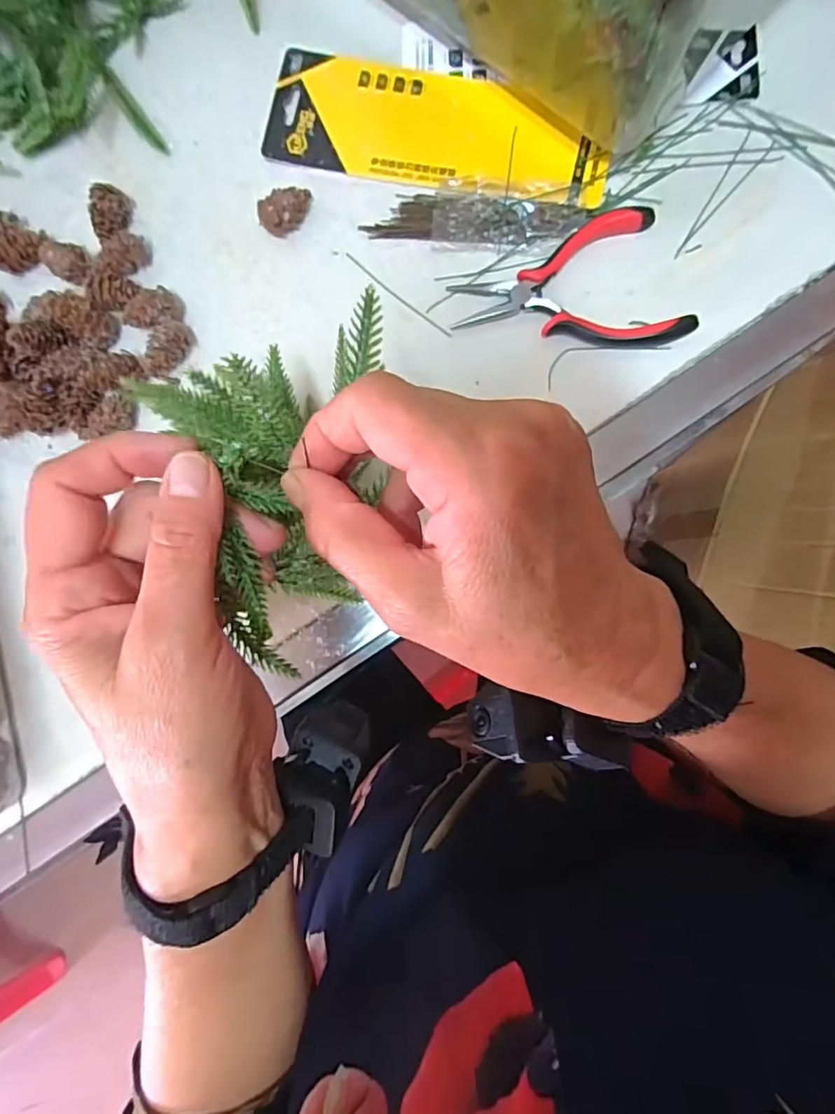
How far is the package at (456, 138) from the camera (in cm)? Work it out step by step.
Edges: (271, 107), (609, 162)
Physical span across the view ≈ 22.0 cm
Span in the image = √((609 - 271)² + (162 - 107)²) = 342 px
Focal length ≈ 540 px
Depth = focal length × physical span / span in the image = 540 × 22.0 / 342 = 34.7 cm
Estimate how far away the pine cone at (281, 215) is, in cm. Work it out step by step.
Edges: (257, 205), (311, 205)
Physical span across the view ≈ 3.5 cm
Span in the image = 311 - 257 = 54 px
Depth = focal length × physical span / span in the image = 540 × 3.5 / 54 = 35.0 cm
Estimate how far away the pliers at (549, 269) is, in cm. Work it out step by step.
Edges: (447, 292), (651, 209)
Physical span across the view ≈ 13.4 cm
Span in the image = √((651 - 447)² + (292 - 209)²) = 220 px
Depth = focal length × physical span / span in the image = 540 × 13.4 / 220 = 32.9 cm
